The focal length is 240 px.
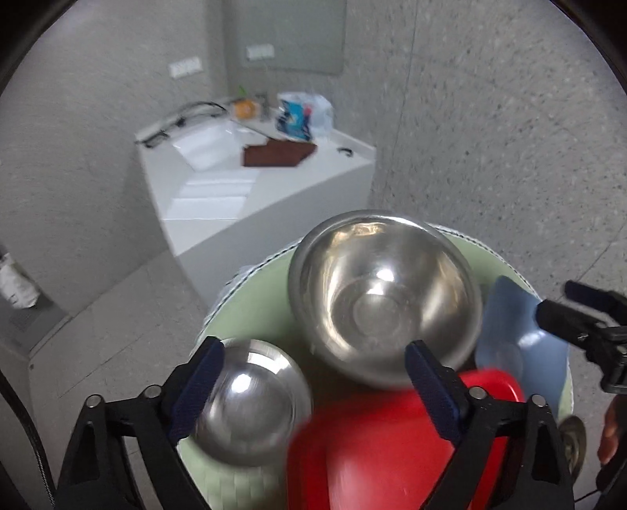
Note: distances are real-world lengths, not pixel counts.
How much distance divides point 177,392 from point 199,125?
48.24 inches

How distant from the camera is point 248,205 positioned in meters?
0.536

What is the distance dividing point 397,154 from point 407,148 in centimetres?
3.8

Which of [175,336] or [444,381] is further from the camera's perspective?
[175,336]

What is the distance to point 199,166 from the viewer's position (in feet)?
2.260

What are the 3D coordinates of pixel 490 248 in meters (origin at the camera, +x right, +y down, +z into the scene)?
(0.396, -0.058, 0.436)

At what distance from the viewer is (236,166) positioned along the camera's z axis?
0.665m

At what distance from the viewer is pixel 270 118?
834 mm

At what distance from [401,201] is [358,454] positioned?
0.585m

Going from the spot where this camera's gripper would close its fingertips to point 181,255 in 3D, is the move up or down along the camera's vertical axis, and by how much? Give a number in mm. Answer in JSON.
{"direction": "up", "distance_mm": 72}

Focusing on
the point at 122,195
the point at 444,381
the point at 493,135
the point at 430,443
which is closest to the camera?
the point at 444,381

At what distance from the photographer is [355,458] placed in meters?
0.193

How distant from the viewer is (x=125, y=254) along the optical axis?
3.710ft

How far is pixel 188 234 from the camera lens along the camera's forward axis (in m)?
0.483

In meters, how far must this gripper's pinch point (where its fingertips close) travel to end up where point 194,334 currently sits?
1.227

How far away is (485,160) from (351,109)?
37.9cm

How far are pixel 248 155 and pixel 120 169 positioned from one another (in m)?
0.774

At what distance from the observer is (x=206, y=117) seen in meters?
0.931

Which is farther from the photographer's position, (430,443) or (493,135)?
(493,135)

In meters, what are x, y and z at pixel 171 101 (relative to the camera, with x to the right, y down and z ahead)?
(-0.666, -0.813, 0.775)

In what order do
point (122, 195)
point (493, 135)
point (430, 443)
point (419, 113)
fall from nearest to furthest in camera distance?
point (430, 443)
point (493, 135)
point (419, 113)
point (122, 195)

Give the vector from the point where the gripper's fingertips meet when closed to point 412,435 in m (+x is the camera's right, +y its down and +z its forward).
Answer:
(0.107, 0.139, 0.073)

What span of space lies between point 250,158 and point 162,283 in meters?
1.090

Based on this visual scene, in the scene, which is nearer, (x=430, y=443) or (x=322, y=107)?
(x=430, y=443)

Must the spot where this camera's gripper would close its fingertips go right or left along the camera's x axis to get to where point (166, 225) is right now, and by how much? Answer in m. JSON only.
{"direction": "left", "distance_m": 0.357}

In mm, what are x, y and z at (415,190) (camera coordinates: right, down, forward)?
(253, -207, 541)

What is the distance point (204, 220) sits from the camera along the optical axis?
1.673ft
